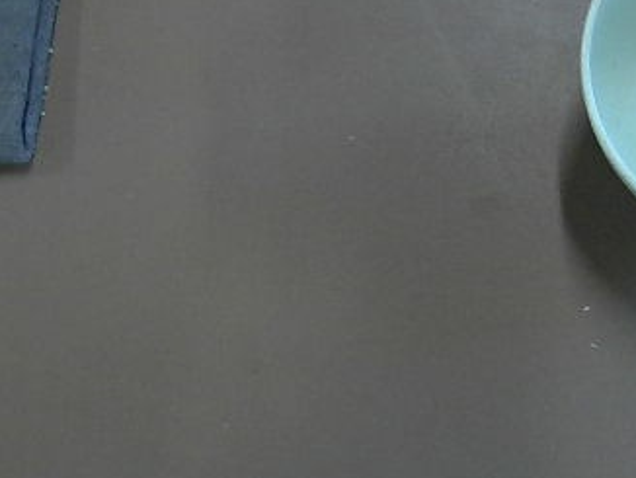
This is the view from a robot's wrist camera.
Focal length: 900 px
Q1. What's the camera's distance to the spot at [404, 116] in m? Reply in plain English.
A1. The camera sees the spot at [404, 116] at a depth of 0.372 m.

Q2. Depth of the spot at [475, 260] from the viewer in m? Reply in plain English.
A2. The spot at [475, 260] has a depth from the camera of 0.354 m.

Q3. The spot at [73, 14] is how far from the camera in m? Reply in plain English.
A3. The camera sees the spot at [73, 14] at a depth of 0.413 m.

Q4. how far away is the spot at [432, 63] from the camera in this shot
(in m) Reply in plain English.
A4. From the look of it, the spot at [432, 63] is 0.374 m from the camera.

